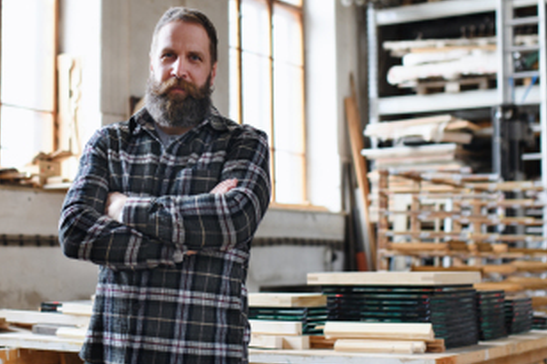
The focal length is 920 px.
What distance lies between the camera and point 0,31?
6455mm

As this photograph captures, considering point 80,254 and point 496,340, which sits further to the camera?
point 496,340

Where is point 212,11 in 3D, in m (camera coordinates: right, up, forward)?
(-0.54, 1.50, 8.04)

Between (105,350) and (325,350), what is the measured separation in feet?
3.61

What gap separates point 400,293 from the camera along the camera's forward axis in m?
3.49

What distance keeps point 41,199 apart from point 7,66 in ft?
3.54

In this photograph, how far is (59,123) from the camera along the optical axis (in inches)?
269

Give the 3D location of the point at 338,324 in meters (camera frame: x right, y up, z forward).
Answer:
(0.23, -0.52, 3.43)

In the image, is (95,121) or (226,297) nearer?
(226,297)

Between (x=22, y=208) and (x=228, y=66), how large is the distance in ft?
9.09

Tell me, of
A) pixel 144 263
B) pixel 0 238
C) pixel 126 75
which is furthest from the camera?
pixel 126 75

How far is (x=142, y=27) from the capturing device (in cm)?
723

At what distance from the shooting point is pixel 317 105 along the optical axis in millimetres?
9951

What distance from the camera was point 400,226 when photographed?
914cm

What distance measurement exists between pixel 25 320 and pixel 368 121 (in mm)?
6543

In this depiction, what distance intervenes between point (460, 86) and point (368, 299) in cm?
680

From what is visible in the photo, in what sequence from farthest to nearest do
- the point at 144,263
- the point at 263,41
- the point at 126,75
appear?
the point at 263,41 > the point at 126,75 > the point at 144,263

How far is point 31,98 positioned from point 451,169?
3.51 m

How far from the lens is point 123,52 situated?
6990mm

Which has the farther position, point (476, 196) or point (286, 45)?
point (286, 45)

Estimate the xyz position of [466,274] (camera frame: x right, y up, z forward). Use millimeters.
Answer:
(755, -363, 3759)

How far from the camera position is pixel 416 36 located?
1042cm

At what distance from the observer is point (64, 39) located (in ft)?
22.8
